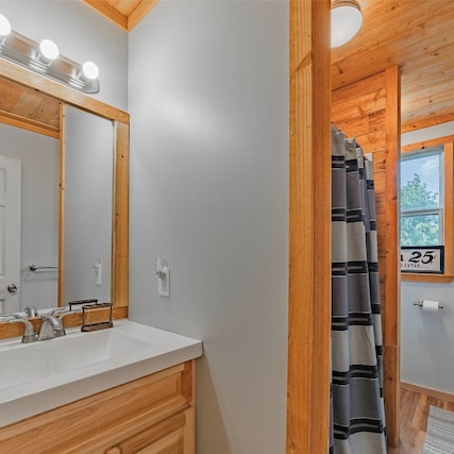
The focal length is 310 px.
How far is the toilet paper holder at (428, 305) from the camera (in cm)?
275.8
